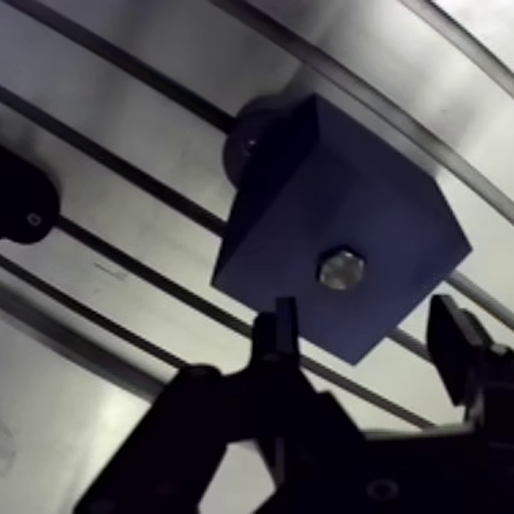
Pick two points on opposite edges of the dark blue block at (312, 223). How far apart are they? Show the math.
True size ≈ 9.7 cm
Opposite edges: (242, 173), (420, 300)
Size in pixels = √((420 − 242)² + (300 − 173)²) = 219 px
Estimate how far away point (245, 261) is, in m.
0.20
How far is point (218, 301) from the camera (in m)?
0.30
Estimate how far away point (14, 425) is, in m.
0.36
